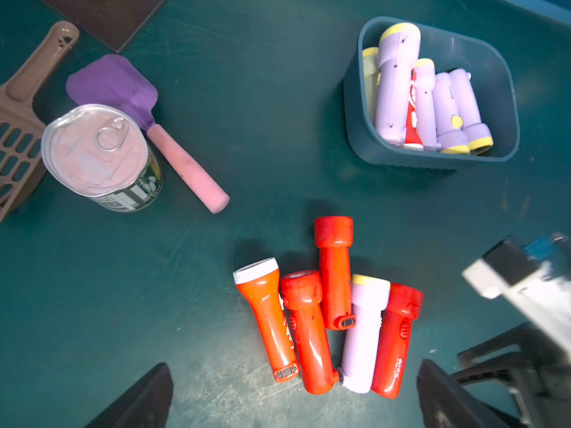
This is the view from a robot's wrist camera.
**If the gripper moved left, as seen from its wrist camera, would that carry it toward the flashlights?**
no

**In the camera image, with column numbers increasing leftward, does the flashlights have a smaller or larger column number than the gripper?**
smaller

